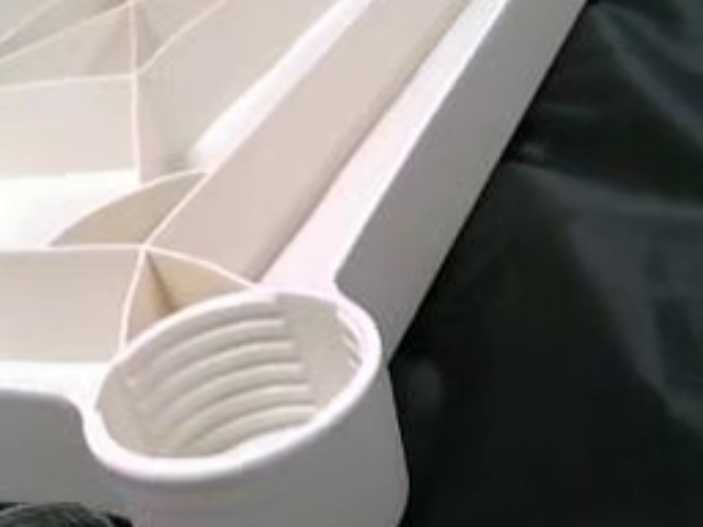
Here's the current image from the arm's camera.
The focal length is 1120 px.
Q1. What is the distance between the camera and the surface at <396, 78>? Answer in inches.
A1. It's 11.9 inches away.

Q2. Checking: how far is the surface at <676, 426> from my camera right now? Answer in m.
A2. That's 0.190 metres.

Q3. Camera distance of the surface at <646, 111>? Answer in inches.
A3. Looks like 12.2 inches.

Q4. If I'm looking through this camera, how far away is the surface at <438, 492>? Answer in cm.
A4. I'd say 18.6 centimetres.

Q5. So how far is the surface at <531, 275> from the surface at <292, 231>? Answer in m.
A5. About 0.053 metres apart.

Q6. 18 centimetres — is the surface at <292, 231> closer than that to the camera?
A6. no

